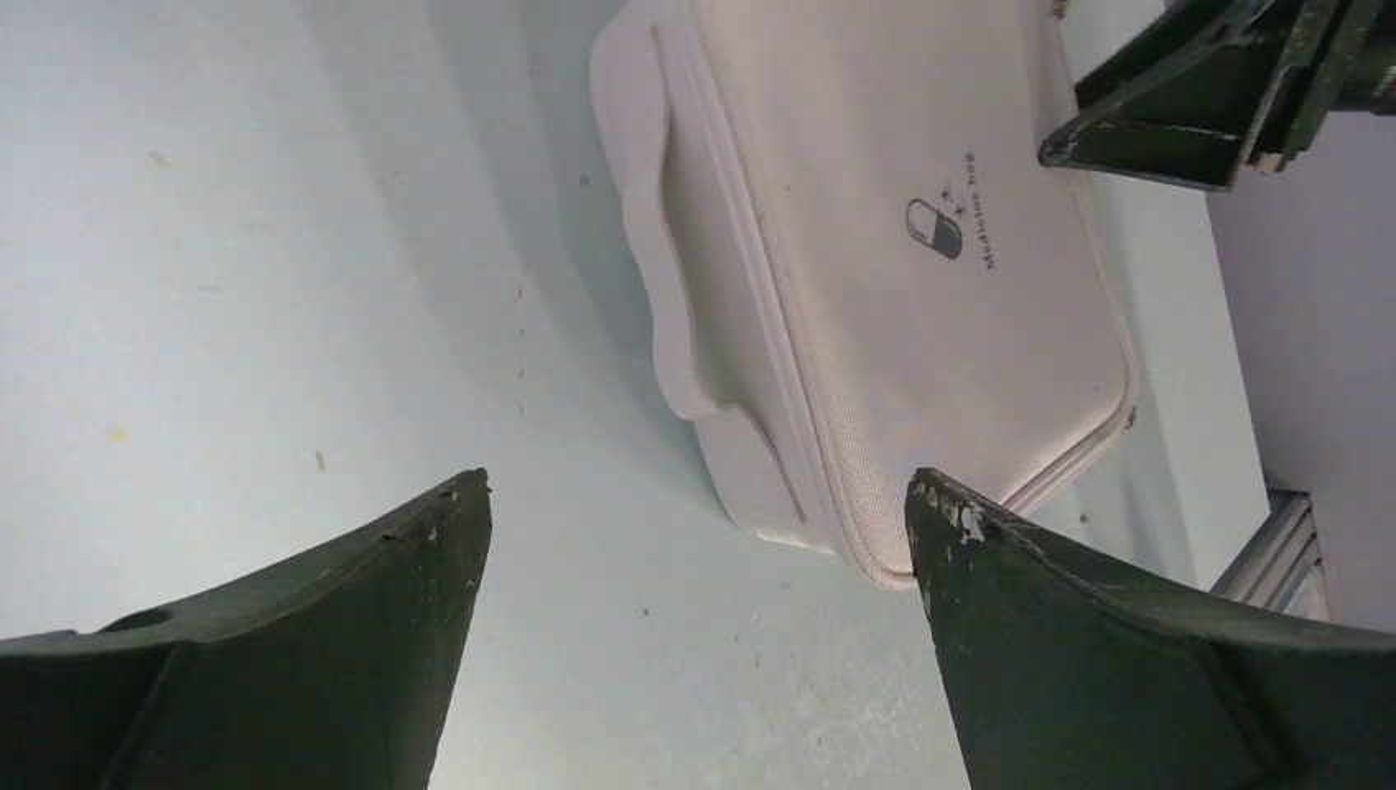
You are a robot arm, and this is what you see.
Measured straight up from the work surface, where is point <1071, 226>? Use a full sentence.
Point <1071, 226> is 0.080m above the work surface.

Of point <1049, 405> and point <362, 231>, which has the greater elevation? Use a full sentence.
Of point <1049, 405> and point <362, 231>, point <1049, 405> is higher.

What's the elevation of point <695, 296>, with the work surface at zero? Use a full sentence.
Relative to the work surface, the height of point <695, 296> is 0.046m.

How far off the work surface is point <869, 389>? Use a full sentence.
Point <869, 389> is 0.089m above the work surface.

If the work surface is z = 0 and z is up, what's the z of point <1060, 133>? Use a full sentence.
Measured up from the work surface, point <1060, 133> is at 0.088m.

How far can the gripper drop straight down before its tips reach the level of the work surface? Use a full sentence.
To bring its tips level with the work surface, the hand must descend 0.146m.

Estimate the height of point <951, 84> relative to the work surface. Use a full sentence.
Measured up from the work surface, point <951, 84> is at 0.079m.

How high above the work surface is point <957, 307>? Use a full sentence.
Point <957, 307> is 0.084m above the work surface.

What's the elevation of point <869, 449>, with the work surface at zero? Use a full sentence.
Point <869, 449> is 0.091m above the work surface.

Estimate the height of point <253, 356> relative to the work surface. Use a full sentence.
Measured up from the work surface, point <253, 356> is at 0.000m.

